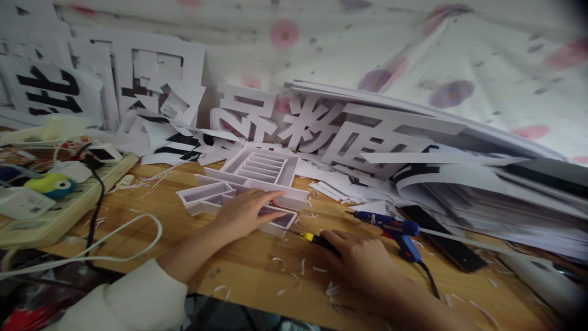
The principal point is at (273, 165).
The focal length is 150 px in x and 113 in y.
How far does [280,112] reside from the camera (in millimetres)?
551

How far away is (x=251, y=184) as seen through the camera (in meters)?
0.318

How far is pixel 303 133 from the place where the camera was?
53.3 cm

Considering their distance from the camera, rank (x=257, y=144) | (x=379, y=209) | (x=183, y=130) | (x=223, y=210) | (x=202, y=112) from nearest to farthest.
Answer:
(x=223, y=210) < (x=379, y=209) < (x=183, y=130) < (x=257, y=144) < (x=202, y=112)

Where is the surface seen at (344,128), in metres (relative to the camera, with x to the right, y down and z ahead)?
(0.211, -0.144, 0.433)

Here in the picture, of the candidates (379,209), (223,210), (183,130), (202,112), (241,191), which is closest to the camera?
(223,210)

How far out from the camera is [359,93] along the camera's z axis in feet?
1.405

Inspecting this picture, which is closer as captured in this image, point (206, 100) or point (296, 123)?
point (296, 123)

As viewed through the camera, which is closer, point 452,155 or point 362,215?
point 362,215

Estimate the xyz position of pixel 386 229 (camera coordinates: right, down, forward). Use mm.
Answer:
(217, 163, 278)

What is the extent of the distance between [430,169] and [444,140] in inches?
14.51

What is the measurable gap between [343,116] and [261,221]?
0.477 metres

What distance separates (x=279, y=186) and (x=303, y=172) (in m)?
0.180

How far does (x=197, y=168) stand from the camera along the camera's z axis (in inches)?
16.98

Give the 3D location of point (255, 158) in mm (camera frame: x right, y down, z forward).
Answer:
(-48, -26, 412)

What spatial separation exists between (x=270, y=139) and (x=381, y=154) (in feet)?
1.359

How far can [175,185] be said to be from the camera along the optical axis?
36.4 cm

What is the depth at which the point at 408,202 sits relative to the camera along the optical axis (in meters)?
0.402

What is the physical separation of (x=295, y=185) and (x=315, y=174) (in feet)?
0.303

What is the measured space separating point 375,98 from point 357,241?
0.482 m

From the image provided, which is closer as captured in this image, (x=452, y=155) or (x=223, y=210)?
(x=223, y=210)

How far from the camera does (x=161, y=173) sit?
39.0cm

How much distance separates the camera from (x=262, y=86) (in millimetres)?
500
